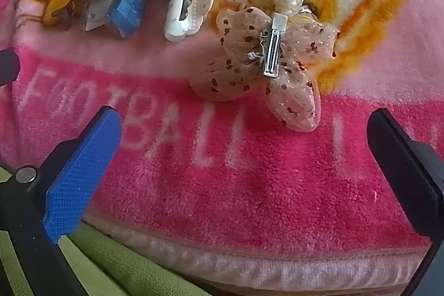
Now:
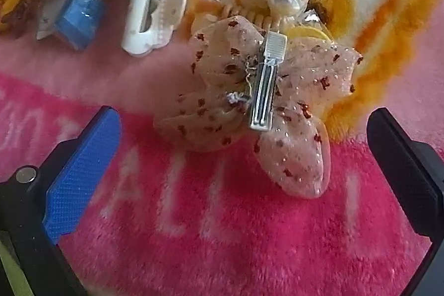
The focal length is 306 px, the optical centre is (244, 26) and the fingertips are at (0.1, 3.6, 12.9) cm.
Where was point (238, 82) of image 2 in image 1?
[254, 47]
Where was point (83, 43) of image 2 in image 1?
[129, 31]
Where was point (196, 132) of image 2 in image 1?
[224, 84]
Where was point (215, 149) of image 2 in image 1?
[236, 97]
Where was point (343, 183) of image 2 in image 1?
[330, 121]
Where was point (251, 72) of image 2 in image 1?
[263, 39]
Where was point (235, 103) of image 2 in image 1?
[253, 59]
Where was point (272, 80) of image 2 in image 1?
[278, 44]
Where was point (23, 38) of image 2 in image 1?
[70, 31]
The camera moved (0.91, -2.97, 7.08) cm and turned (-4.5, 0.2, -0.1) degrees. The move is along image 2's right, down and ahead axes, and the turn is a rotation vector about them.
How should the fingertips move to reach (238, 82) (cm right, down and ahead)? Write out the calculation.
Same point in image 1: (254, 47)
Lens distortion: small
Without the rotation = (254, 47) rotated by (4.5, -0.2, 0.1) degrees = (253, 23)
Shift in y = 23 - 82 = -59 px
Pixels from centre = 23 - 26 = -3 px
Depth = (focal length · move down - pixels from centre · move ahead) / shift = (306 · (-2.97) - (-3) · 7.08) / (-59) = (-908.82 - (-21.24)) / (-59) = -887.58 / (-59) = 15.0 cm
Right of the camera = (x - centre x) · depth / focal length = (238 - 244) · 15.0 / 306 = -0.3 cm
Down from the camera = (y - centre y) · depth / focal length = (82 - 26) · 15.0 / 306 = 2.7 cm
From the fingertips = (right, down, depth) - fingertips = (-0.3, 2.7, 15.0) - (0.1, 3.6, 12.9) = (-0.4, -0.9, 2.1) cm
Is that point where the fingertips would close? no
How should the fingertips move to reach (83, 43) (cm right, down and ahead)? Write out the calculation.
Same point in image 1: (129, 31)
Lens distortion: too large to triangulate
Estimated depth ≈ 20.2 cm
Right of the camera ≈ -11.8 cm
Down from the camera ≈ 1.2 cm
From the fingertips = (right, down, depth) - fingertips = (-11.8, 1.2, 20.2) - (0.1, 3.6, 12.9) = (-11.9, -2.4, 7.3) cm
Is that point where the fingertips would close? no
